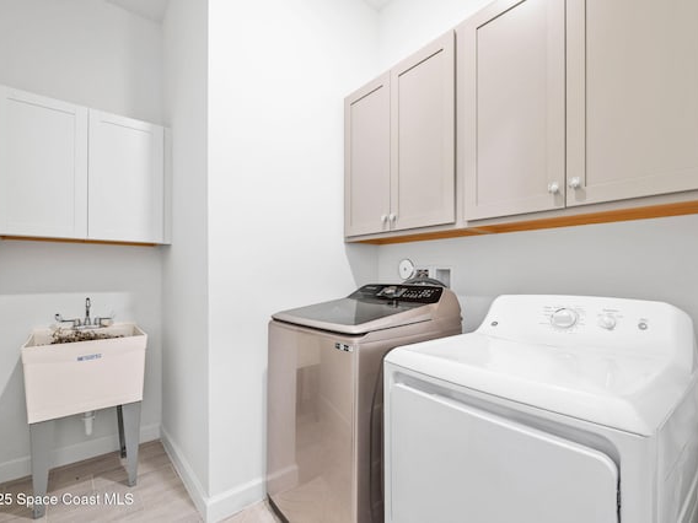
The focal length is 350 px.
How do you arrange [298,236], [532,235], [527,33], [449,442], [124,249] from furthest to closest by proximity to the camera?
[124,249], [298,236], [532,235], [527,33], [449,442]

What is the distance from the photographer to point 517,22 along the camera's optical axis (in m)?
1.28

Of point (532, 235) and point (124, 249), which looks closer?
point (532, 235)

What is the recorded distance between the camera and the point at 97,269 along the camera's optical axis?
7.64 feet

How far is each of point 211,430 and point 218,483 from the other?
0.82 ft

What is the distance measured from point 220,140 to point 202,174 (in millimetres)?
189

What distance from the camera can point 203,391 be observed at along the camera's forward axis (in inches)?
67.7

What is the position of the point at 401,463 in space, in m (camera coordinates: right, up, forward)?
(0.16, -0.60, 1.04)

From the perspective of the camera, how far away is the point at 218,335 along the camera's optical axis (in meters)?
1.69

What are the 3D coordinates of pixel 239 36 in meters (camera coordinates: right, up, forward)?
(-0.54, 1.12, 1.77)

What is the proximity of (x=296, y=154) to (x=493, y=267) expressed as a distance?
120 centimetres

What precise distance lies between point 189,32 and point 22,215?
132cm

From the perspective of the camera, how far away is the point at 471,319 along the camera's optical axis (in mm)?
1793

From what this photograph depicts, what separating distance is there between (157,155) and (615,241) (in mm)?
2536

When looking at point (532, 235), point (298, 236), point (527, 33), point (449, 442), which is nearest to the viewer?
point (449, 442)

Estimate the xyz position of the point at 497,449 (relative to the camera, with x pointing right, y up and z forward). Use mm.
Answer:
(338, -429, 790)

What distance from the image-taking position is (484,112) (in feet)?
4.56

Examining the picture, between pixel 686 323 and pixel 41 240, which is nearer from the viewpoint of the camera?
pixel 686 323

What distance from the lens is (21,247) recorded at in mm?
2106

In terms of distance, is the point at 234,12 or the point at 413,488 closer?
the point at 413,488

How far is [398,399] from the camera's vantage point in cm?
106

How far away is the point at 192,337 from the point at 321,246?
84 cm

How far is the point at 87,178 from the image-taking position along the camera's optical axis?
209 cm
